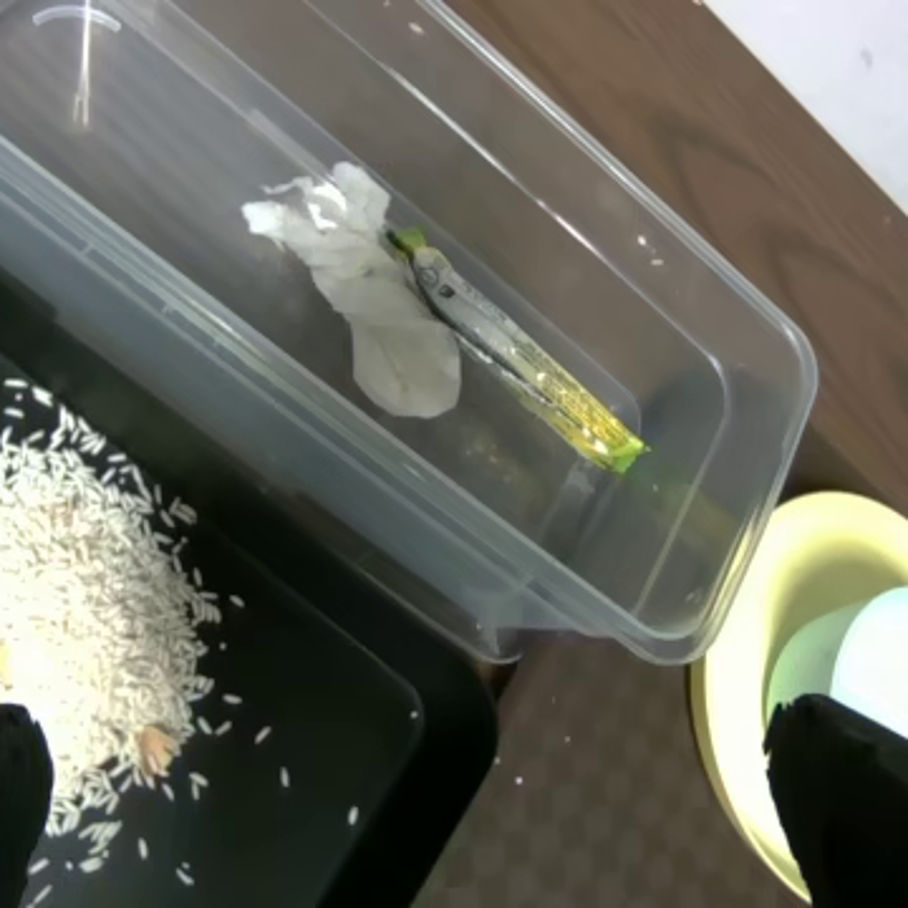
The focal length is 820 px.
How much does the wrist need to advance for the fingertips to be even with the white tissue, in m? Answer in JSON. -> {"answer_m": 0.223}
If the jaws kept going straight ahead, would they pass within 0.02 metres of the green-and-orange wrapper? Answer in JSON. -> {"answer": false}
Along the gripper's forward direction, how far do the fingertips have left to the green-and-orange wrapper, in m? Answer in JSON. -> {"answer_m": 0.224}
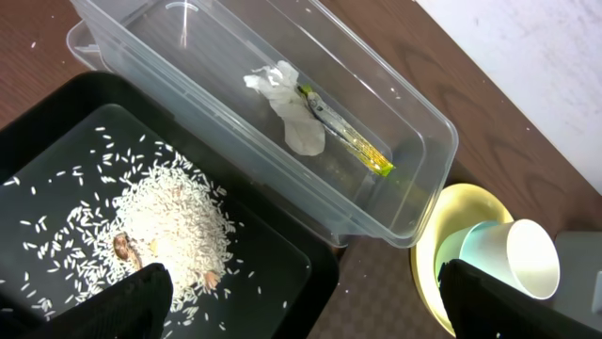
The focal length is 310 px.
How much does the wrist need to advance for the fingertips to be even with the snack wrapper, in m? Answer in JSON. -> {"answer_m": 0.225}
